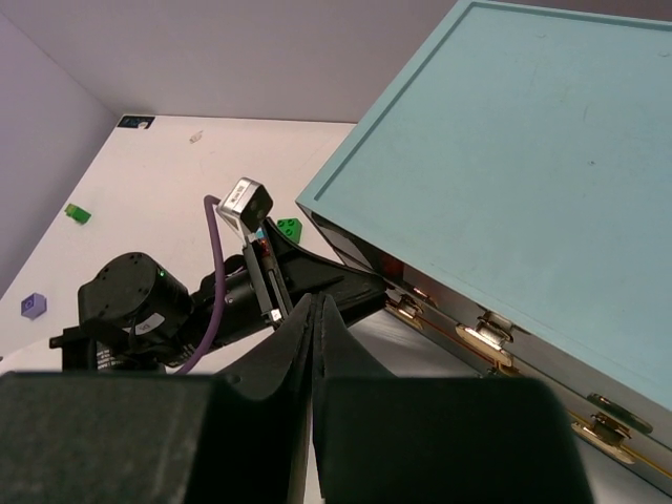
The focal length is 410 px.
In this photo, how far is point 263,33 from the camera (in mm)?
561

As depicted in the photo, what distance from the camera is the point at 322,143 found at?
2.183 feet

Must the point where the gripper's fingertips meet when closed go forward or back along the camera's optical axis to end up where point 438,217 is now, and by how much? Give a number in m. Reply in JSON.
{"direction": "forward", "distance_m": 0.118}

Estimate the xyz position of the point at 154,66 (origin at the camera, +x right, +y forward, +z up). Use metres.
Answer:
(-0.322, 0.722, 0.340)

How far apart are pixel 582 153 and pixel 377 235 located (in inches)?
5.38

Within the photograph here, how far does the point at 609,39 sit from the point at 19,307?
0.943 m

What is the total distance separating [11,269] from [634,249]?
102.1 cm

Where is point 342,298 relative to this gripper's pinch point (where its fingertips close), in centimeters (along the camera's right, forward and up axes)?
(1.2, 19.1, -1.7)

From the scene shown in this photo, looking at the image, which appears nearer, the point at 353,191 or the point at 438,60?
the point at 353,191

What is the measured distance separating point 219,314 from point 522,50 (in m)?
0.310

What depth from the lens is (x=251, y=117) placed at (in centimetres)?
75.5

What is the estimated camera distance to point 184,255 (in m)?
0.663

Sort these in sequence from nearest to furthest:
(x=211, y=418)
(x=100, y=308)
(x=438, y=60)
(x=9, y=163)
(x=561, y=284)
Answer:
(x=211, y=418) < (x=561, y=284) < (x=100, y=308) < (x=438, y=60) < (x=9, y=163)

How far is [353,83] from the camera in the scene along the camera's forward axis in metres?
0.584

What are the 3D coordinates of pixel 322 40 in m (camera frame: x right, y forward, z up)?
(-0.018, 0.535, 0.285)

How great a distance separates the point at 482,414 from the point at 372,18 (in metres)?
0.536

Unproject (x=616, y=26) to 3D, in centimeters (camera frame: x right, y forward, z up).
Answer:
(19.6, 28.4, 16.2)

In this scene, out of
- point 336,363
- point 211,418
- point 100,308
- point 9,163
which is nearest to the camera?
point 211,418

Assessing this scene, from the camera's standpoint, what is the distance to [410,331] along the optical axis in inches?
18.84

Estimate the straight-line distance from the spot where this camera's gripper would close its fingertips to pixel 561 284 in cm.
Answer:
14.9

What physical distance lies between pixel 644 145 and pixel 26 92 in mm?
995

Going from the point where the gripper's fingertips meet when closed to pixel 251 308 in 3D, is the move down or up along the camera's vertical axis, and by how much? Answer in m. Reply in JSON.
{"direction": "down", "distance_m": 0.026}

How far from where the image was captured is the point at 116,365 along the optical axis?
1.113 ft

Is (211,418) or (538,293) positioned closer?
(211,418)

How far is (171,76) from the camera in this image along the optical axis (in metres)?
0.728

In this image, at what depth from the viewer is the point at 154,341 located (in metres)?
0.329

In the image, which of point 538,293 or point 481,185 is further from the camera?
point 481,185
